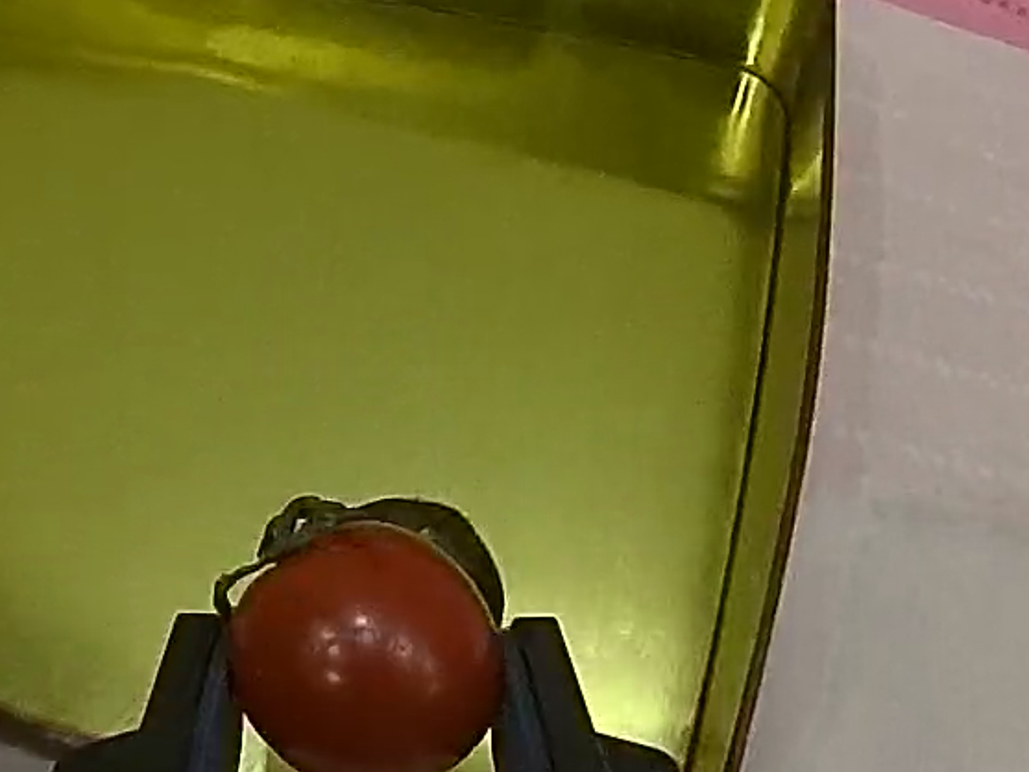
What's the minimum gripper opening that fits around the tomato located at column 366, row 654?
0.026 metres
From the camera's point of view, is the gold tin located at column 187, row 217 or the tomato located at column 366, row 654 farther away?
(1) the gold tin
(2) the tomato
1
